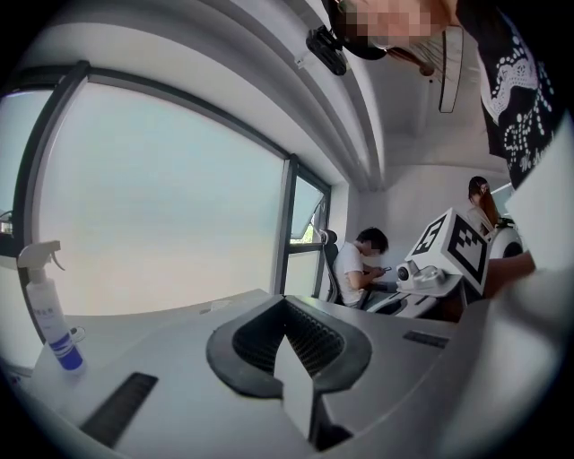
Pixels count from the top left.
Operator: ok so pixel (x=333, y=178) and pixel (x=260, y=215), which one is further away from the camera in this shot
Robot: pixel (x=333, y=178)
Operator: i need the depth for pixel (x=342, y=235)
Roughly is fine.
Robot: The camera is 66 inches from pixel (x=342, y=235).
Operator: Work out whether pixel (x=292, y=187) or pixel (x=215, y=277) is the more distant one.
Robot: It would be pixel (x=292, y=187).
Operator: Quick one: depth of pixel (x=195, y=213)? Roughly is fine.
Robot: Approximately 27 inches.
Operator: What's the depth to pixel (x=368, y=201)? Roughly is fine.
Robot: I'd estimate 90 inches.
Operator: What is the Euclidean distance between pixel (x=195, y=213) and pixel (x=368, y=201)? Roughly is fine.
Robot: 106 inches or so.
